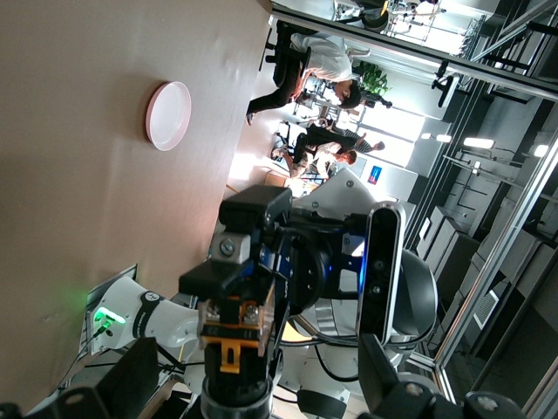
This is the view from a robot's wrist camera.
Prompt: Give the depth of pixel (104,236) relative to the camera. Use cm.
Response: 84

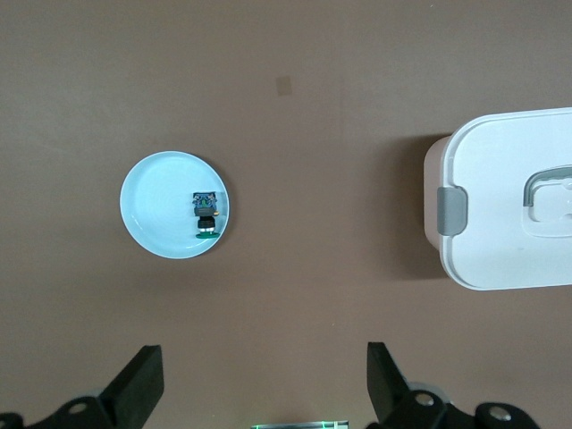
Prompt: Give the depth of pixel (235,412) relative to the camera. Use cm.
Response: 68

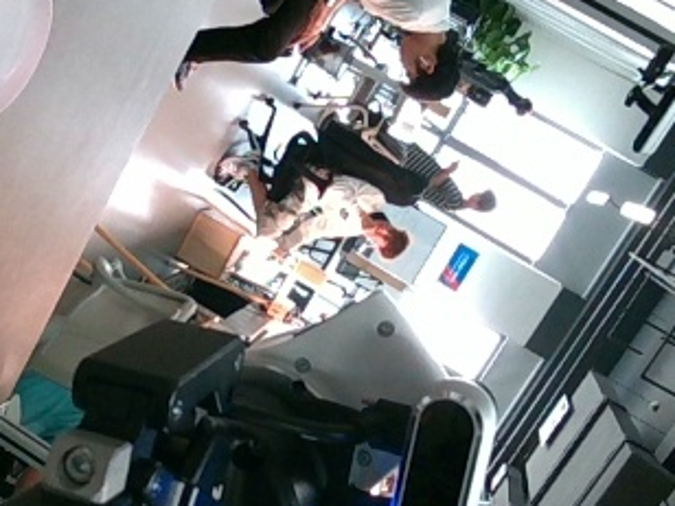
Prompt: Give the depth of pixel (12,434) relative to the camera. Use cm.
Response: 161

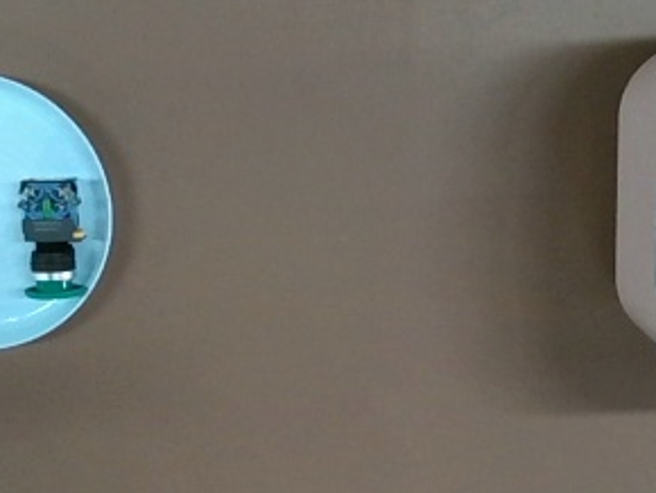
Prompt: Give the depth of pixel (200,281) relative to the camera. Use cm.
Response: 60

